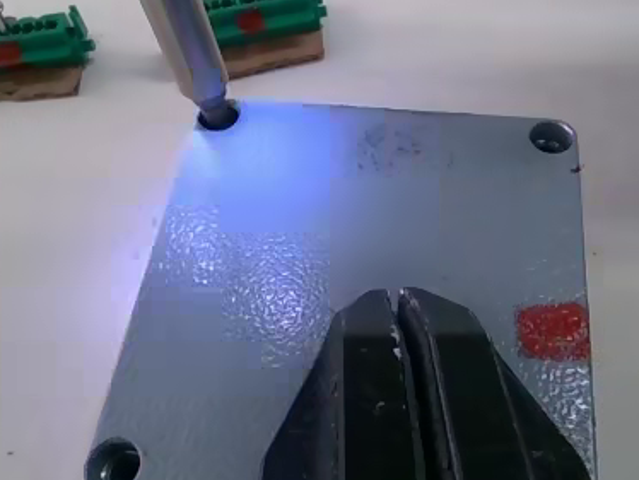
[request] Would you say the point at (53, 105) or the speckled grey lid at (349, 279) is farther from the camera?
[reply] point at (53, 105)
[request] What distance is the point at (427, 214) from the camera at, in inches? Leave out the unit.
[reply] 4.5
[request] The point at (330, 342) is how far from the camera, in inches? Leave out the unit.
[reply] 3.6
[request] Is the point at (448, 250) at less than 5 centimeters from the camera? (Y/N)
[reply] N
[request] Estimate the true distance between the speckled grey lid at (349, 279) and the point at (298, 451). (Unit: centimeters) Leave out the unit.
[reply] 4.3
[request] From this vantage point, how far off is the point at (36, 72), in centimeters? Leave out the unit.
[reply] 21.2
